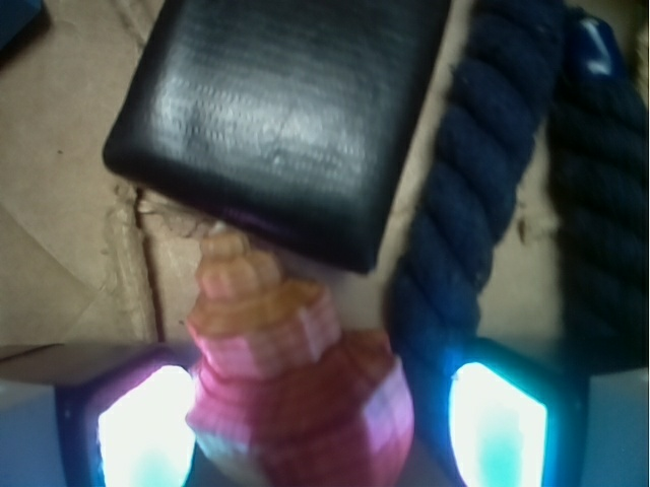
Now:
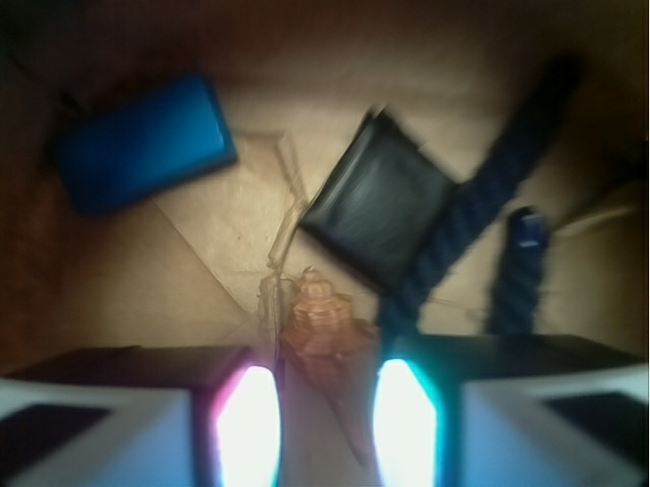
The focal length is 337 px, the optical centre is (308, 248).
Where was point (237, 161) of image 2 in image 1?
[47, 22]
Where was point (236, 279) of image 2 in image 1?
[62, 228]
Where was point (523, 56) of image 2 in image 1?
out of view
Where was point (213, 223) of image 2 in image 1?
[18, 137]
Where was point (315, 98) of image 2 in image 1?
out of view
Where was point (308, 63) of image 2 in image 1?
out of view
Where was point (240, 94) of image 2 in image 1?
out of view
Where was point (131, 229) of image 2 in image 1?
out of view
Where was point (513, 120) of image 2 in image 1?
out of view
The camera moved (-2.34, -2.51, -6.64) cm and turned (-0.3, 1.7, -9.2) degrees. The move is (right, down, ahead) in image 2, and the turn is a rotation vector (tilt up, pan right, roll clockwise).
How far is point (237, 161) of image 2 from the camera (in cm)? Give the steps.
Match in image 1: (47, 22)
Lens distortion: too large to triangulate
Estimated depth ≈ 13.2 cm
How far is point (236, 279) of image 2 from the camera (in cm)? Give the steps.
Match in image 1: (62, 228)
Lens distortion: too large to triangulate
Estimated depth ≈ 13.2 cm
